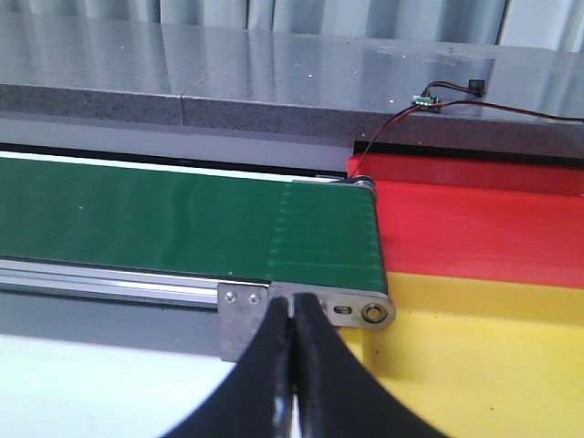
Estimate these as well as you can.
- whats closer to the camera the point at 235,286 or the point at 361,15
- the point at 235,286
- The point at 109,21 or the point at 326,159: which one is nearer the camera?
- the point at 326,159
- Which has the larger depth value, the point at 515,111 or the point at 37,234?
- the point at 515,111
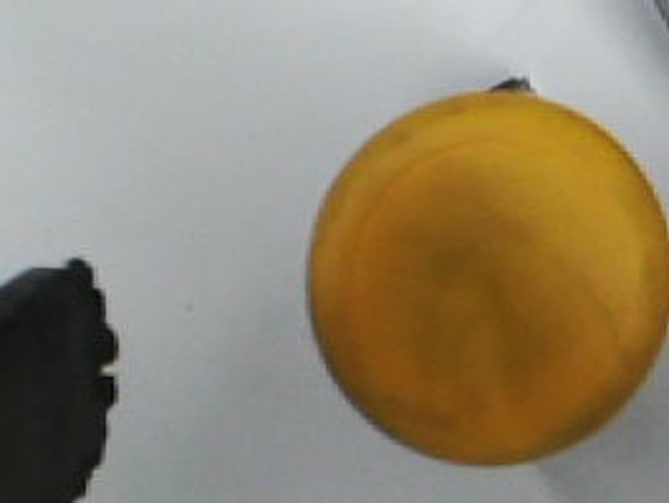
- whats closer to the camera the point at 160,304 or the point at 64,418
- the point at 64,418
- The point at 667,251 or the point at 597,104: which one is nearer the camera?
- the point at 667,251
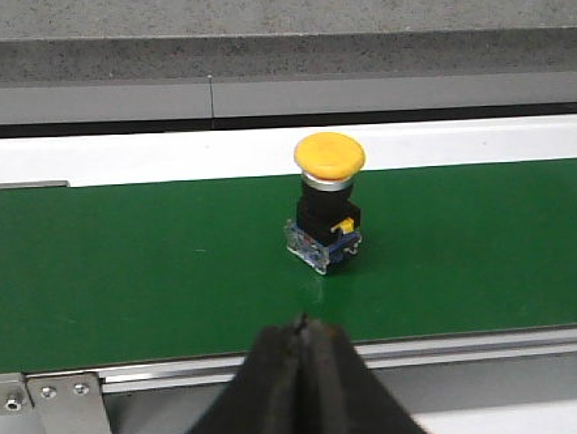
- whats closer to the camera the point at 265,400 or the point at 208,255
- the point at 265,400
- The point at 526,43 or the point at 517,174: which one is nearer the camera?
- the point at 517,174
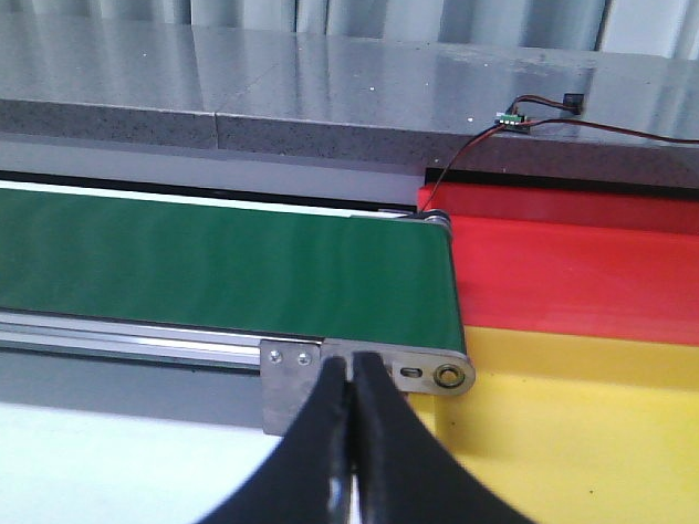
- whats closer to the camera the point at 257,493 or the point at 319,108
- the point at 257,493
- The point at 108,211 or the point at 644,18: which one is nearer the camera?
- the point at 108,211
